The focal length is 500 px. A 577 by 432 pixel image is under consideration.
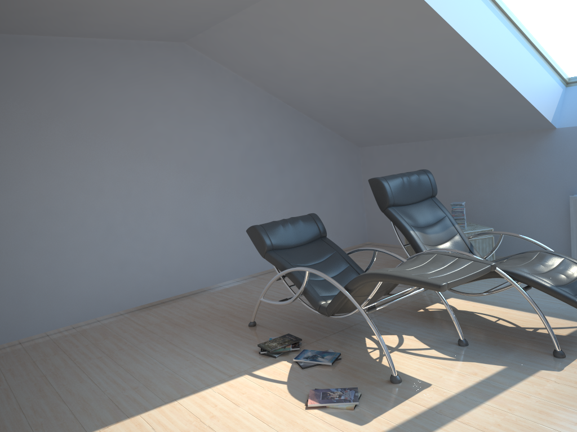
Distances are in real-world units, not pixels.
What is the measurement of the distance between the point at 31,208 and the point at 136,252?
3.78ft

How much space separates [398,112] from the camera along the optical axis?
597 centimetres

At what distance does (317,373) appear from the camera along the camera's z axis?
3.52m

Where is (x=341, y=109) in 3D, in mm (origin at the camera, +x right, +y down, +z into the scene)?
(678, -1360, 6364)

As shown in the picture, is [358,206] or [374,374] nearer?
[374,374]

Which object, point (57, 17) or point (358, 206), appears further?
point (358, 206)

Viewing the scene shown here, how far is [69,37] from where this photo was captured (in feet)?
16.5

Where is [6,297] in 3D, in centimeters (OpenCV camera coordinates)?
(-270, 78, 478)

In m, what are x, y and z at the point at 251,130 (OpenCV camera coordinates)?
(-0.48, -1.09, 6.38)

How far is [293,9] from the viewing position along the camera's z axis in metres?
4.50

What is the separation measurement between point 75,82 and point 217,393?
350 cm

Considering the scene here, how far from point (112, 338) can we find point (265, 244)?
1.77 m

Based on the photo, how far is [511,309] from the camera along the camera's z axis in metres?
4.34

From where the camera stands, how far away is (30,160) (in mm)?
4857

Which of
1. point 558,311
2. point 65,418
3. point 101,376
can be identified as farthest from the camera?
point 558,311

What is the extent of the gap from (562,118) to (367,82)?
2.08m

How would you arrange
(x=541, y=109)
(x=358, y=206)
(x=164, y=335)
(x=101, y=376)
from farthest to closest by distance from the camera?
1. (x=358, y=206)
2. (x=541, y=109)
3. (x=164, y=335)
4. (x=101, y=376)

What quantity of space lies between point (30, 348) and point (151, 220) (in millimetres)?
1750

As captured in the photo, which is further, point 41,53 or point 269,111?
point 269,111

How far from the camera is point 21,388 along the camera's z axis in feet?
12.5

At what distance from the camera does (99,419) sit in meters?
3.21

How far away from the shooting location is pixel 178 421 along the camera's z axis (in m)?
3.08

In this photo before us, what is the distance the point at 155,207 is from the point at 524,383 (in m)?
4.07
